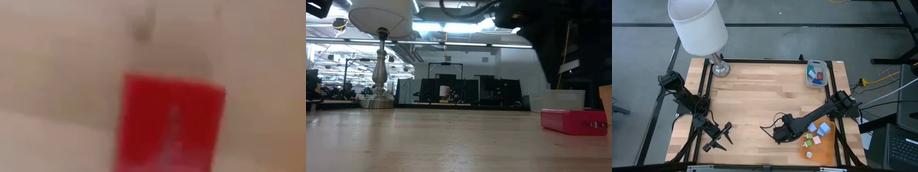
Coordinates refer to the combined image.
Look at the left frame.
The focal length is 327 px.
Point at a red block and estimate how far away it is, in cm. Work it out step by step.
Pixel: (168, 138)
Edge pixels: (118, 132), (215, 146)
Size in the image = sqrt((215 - 118)^2 + (146 - 132)^2) = 98 px
True size ≈ 4.3 cm
Depth = focal length * true size / size in the image = 327 * 4.3 / 98 = 14.3 cm
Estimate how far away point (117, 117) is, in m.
0.166
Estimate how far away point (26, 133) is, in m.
0.166
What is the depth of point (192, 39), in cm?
15.8
